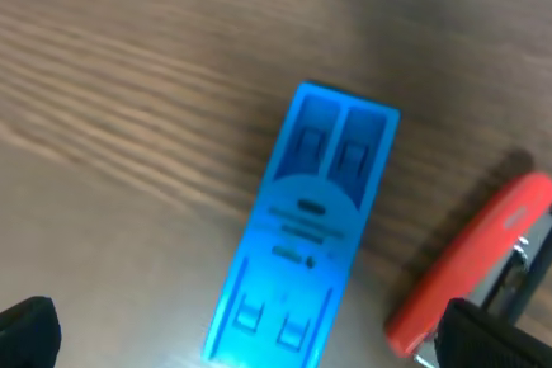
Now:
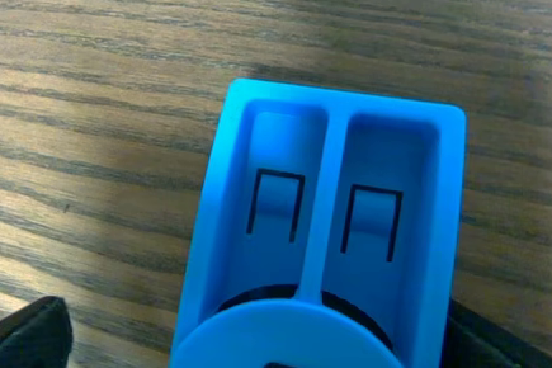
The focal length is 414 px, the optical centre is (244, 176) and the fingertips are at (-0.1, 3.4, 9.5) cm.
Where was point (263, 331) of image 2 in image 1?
[298, 186]
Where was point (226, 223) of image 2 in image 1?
[286, 152]
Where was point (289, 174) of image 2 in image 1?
[318, 131]
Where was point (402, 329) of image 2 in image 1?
[355, 199]
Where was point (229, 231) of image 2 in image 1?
[287, 156]
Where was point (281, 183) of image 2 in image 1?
[312, 136]
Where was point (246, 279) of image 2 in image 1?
[293, 172]
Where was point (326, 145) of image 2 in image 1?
[337, 121]
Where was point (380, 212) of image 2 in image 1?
[356, 155]
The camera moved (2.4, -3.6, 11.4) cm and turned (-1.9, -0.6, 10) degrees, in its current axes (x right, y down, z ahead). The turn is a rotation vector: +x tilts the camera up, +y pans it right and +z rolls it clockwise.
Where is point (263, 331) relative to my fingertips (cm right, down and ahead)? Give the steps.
Same point in image 1: (298, 186)
Lens distortion: small
With the camera's turn undone = (298, 186) rotated by (1.9, 0.6, -10) degrees = (302, 162)
Shift in y = 162 - 331 = -169 px
Pixels from centre = 162 - 176 = -14 px
Depth = (focal length · move down - pixels from centre · move ahead) / shift = (414 · (-3.6) - (-14) · 11.4) / (-169) = (-1490.4 - (-159.6)) / (-169) = -1330.8 / (-169) = 7.9 cm
Right of the camera = (x - centre x) · depth / focal length = (263 - 244) · 7.9 / 414 = 0.4 cm
Down from the camera = (y - centre y) · depth / focal length = (331 - 176) · 7.9 / 414 = 3.0 cm
From the fingertips = (right, down, depth) - fingertips = (0.4, 3.0, 7.9) - (-0.1, 3.4, 9.5) = (0.5, -0.4, -1.6) cm
Between the fingers? maybe
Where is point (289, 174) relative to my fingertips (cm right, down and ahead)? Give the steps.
Same point in image 1: (318, 131)
Lens distortion: small
With the camera's turn undone = (318, 131) rotated by (1.9, 0.6, -10) degrees = (313, 104)
Shift in y = 104 - 174 = -70 px
Pixels from centre = 104 - 176 = -72 px
Depth = (focal length · move down - pixels from centre · move ahead) / shift = (414 · (-3.6) - (-72) · 11.4) / (-70) = (-1490.4 - (-820.8)) / (-70) = -669.6 / (-70) = 9.6 cm
Right of the camera = (x - centre x) · depth / focal length = (289 - 244) · 9.6 / 414 = 1.0 cm
Down from the camera = (y - centre y) · depth / focal length = (174 - 176) · 9.6 / 414 = 0.0 cm
From the fingertips = (right, down, depth) - fingertips = (1.0, 0.0, 9.6) - (-0.1, 3.4, 9.5) = (1.1, -3.4, 0.1) cm
Between the fingers? no
